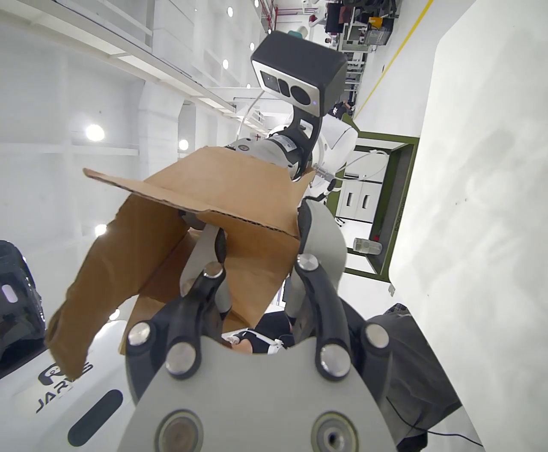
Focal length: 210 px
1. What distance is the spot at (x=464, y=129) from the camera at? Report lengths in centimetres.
~31.2 centimetres
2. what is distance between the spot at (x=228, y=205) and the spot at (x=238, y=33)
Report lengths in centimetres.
~692.3 centimetres
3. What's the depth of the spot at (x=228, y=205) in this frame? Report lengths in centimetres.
~10.6 centimetres
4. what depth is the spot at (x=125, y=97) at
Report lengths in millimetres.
~3478 millimetres
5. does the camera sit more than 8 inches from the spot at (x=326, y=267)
no
